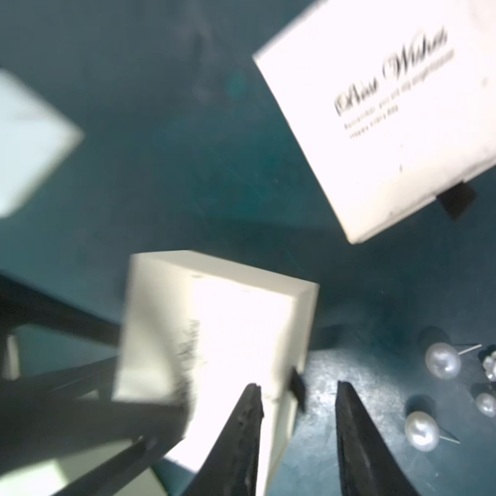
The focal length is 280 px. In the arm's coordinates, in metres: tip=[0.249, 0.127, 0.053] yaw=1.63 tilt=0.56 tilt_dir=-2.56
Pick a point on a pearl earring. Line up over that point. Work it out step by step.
Pearl earring: at (443, 358)
Where the gripper would land: (316, 353)
Offset right in the image ≈ 0.055 m
Offset up in the image ≈ 0.007 m
Image right, in the arm's axes = (cos(yaw), sin(yaw)) = (cos(1.63), sin(1.63)) = (-0.059, 0.998)
Image up, in the arm's axes = (-sin(yaw), cos(yaw)) = (-0.998, -0.059)
Move = offset right × image right + offset up × image up = 0.055 × (-0.059, 0.998) + 0.007 × (-0.998, -0.059) = (-0.010, 0.054) m
New position = tip + move = (0.249, 0.127) + (-0.010, 0.054) = (0.239, 0.181) m
Distance to move = √((-0.010)² + 0.054²) = 0.055 m
Already lined up (within 0.02 m)? 0.055 ≥ 0.02, so no
